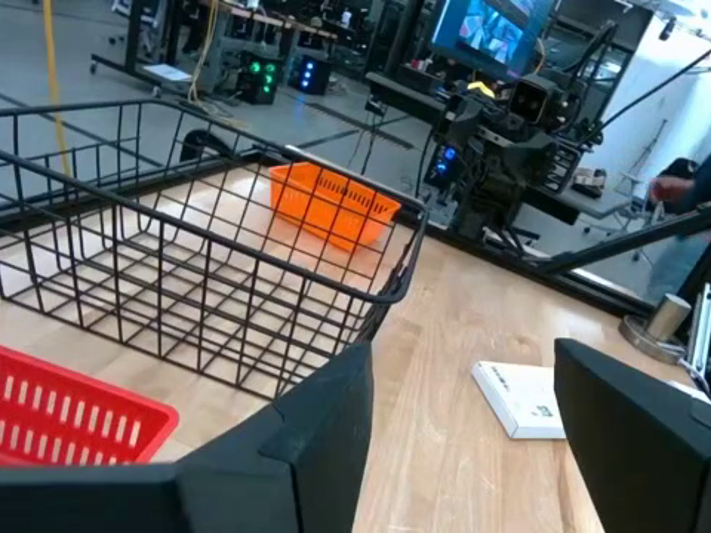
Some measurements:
From the wrist camera view, how far is the red basket seen at (28, 413) from the fingertips? -> 239 millimeters
